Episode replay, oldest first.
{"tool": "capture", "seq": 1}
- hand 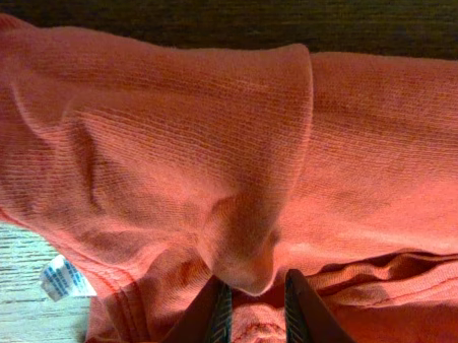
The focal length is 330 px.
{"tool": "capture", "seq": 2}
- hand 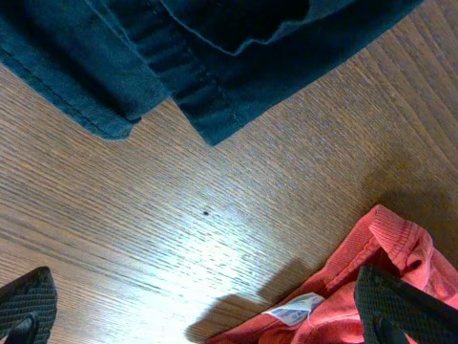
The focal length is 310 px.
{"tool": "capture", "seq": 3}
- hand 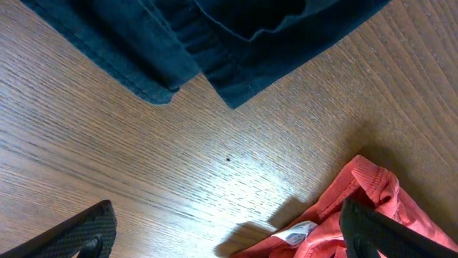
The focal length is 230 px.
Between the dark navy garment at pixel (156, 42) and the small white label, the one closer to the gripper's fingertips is the dark navy garment.
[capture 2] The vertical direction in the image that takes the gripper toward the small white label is down.
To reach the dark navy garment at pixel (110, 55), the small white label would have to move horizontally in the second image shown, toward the left.
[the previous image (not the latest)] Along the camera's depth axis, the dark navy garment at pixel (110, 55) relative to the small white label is closer.
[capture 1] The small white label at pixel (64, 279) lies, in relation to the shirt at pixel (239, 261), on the left side of it in the image.
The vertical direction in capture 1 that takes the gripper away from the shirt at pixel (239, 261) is down.
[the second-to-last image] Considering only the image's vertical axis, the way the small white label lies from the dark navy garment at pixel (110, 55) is down.
